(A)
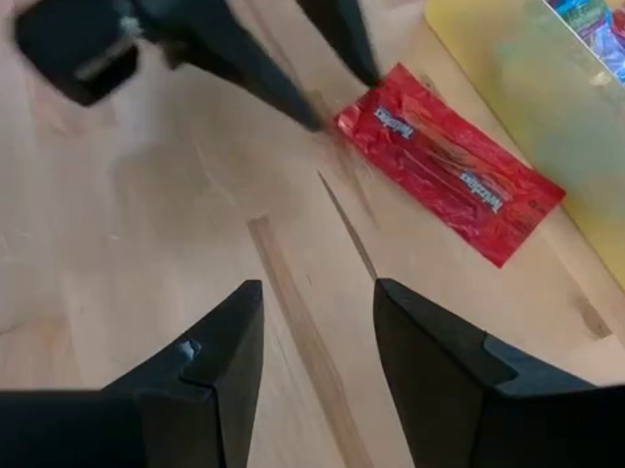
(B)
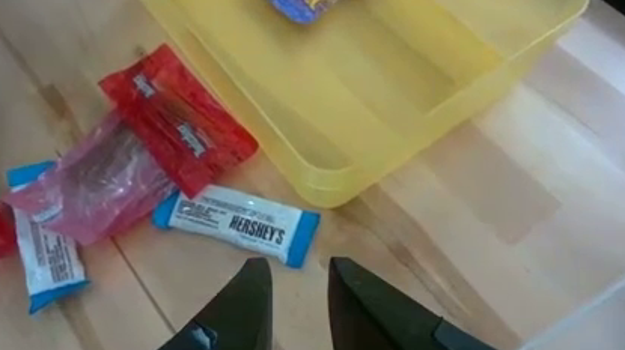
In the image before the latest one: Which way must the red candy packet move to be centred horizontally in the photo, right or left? left
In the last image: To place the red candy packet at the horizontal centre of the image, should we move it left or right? right
